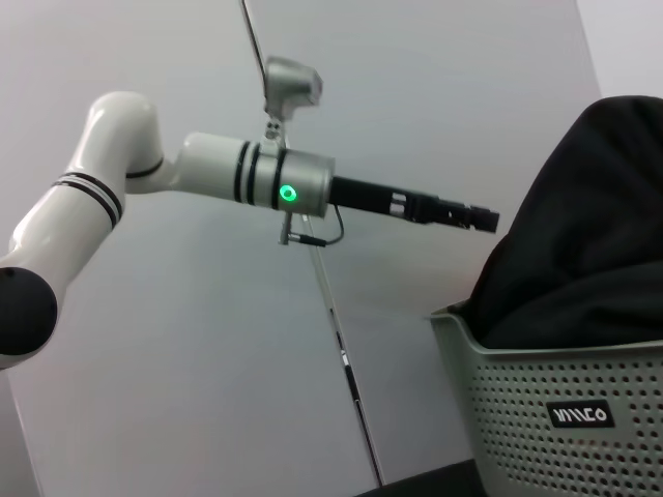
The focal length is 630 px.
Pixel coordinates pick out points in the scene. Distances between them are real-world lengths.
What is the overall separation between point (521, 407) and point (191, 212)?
409 millimetres

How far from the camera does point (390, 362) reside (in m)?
0.725

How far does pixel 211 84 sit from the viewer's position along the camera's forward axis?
0.714m

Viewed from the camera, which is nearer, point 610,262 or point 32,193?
point 610,262

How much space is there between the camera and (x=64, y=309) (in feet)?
2.287

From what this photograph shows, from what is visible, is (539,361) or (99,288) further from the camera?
(99,288)

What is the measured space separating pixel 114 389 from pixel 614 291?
52.6cm

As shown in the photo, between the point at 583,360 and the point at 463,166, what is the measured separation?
334mm

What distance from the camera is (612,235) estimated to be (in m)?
0.474

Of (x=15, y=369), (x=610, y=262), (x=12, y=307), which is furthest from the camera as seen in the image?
(x=15, y=369)

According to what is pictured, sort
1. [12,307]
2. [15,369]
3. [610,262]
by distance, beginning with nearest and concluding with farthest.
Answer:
[12,307] → [610,262] → [15,369]

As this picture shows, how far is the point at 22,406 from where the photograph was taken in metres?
0.696

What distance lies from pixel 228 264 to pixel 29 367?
242 millimetres

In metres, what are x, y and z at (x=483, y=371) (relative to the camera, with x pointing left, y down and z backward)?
(-0.126, 0.106, -0.549)

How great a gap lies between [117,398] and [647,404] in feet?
1.743

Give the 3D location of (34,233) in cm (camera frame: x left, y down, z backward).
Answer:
(20.6, -1.1, -43.0)

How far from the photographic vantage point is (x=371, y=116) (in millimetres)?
730

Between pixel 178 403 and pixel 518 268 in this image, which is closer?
pixel 518 268

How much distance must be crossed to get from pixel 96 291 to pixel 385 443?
14.47 inches

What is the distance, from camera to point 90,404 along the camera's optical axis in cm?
69.9

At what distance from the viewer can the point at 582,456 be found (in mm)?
491

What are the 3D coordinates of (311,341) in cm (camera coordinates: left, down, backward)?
(3.1, 10.5, -71.8)

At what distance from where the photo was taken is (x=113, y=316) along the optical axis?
70.3cm
